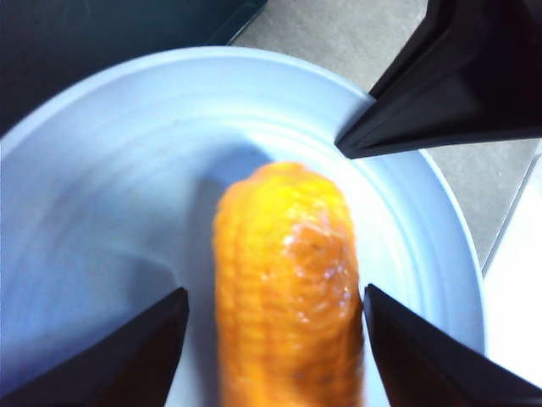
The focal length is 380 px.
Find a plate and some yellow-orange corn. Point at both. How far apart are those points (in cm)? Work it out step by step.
Plate: at (102, 170), depth ≈ 12.3 cm
Yellow-orange corn: at (288, 281), depth ≈ 10.8 cm
Difference in the image plane ≈ 6.7 cm
Depth difference = 12.3 - 10.8 = 1.5 cm
Straight-line distance = √(difference in the image plane² + depth difference²) = √(6.7² + 1.5²) = 6.9 cm
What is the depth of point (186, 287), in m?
0.142
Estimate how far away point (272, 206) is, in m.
0.112
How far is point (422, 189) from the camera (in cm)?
16.2
